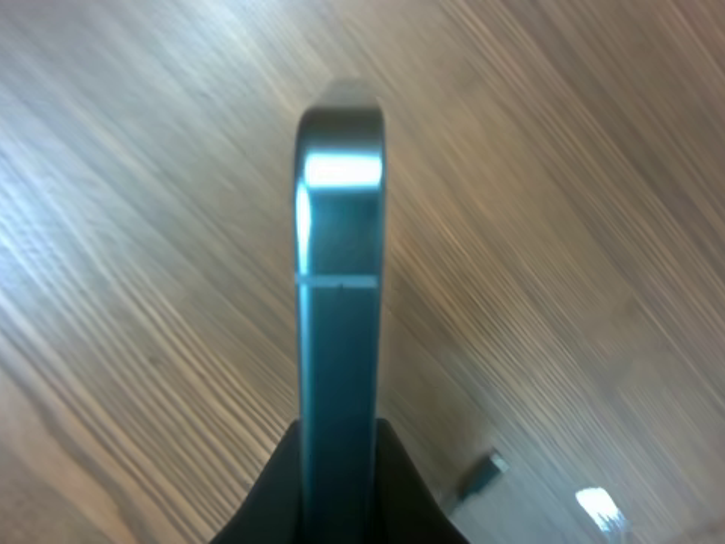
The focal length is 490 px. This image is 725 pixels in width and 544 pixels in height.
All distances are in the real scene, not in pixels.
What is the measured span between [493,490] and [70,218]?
319 mm

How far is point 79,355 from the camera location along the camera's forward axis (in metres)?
0.296

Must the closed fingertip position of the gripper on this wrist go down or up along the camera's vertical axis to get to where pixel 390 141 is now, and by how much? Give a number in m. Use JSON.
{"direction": "up", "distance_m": 0.109}

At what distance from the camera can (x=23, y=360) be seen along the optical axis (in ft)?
0.967

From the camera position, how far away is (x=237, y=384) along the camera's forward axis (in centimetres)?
30.6

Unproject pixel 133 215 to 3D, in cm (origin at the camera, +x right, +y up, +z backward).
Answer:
(-13.4, 3.3, -28.0)

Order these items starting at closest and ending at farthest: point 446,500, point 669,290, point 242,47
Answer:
1. point 242,47
2. point 669,290
3. point 446,500

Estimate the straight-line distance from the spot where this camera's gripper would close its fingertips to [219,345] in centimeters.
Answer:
22.2

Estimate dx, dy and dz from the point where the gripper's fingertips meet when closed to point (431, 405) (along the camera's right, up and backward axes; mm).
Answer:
(49, -52, -222)

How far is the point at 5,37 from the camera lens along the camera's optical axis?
0.838 ft

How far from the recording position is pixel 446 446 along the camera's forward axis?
0.324m

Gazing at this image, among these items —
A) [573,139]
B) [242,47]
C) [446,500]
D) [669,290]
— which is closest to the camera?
[242,47]

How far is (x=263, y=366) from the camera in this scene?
30.4cm

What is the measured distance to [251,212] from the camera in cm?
28.4

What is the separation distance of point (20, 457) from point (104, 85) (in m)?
0.244

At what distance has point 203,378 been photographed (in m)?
0.304

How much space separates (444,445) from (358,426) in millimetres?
280

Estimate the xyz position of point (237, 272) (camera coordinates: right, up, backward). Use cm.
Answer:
(-7.5, 0.0, -29.1)

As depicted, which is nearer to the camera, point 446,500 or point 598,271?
point 598,271

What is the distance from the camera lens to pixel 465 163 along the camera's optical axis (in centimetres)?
28.6

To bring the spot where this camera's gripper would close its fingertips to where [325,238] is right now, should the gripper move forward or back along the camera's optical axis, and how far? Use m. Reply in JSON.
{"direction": "back", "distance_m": 0.038}

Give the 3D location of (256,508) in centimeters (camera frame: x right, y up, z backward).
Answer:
(-1.3, -3.0, -6.1)

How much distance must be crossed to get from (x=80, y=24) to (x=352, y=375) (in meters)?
0.286

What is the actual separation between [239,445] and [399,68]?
0.251 metres

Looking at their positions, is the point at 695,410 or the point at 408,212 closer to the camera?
the point at 408,212

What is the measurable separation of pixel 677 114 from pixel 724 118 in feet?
0.092

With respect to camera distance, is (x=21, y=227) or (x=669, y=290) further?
(x=669, y=290)
